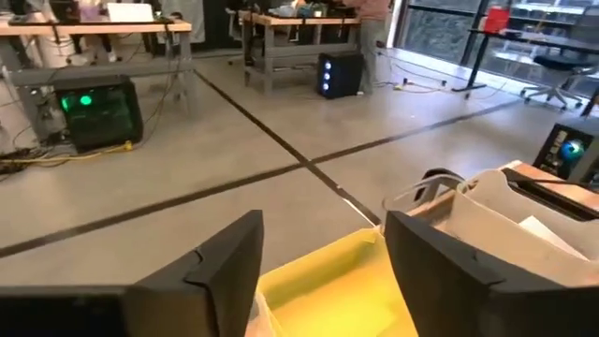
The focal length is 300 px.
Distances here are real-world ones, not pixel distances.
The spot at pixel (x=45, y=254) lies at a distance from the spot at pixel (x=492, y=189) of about 1.9 metres.
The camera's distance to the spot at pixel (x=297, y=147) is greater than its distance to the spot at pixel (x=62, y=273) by 1.1 metres.
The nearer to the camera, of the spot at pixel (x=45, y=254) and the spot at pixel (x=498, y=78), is the spot at pixel (x=45, y=254).
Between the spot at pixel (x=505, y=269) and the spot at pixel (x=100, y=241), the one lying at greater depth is the spot at pixel (x=100, y=241).
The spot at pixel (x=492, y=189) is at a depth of 0.6 metres.
